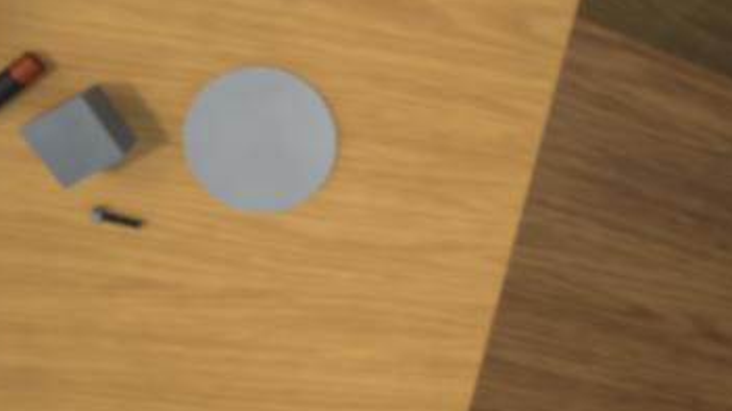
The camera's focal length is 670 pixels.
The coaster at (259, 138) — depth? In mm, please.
402 mm
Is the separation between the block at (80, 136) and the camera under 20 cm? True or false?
false
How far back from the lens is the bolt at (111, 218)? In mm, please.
405 mm
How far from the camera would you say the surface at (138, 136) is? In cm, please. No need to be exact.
40 cm
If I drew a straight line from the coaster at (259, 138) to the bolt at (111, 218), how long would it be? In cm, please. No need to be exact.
10 cm
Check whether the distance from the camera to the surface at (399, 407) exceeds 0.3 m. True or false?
true
